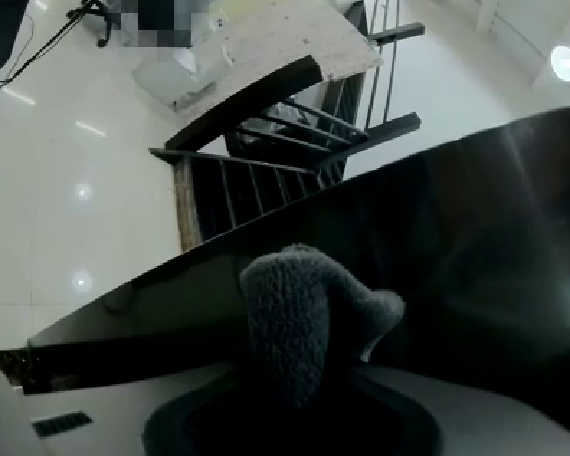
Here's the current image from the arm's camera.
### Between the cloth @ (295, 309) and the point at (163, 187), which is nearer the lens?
cloth @ (295, 309)

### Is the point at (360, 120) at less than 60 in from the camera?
No.

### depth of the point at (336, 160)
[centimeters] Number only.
227.3

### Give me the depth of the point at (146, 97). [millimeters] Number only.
1510

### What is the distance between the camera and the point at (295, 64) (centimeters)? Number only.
121.9

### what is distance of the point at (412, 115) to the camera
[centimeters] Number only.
190.9

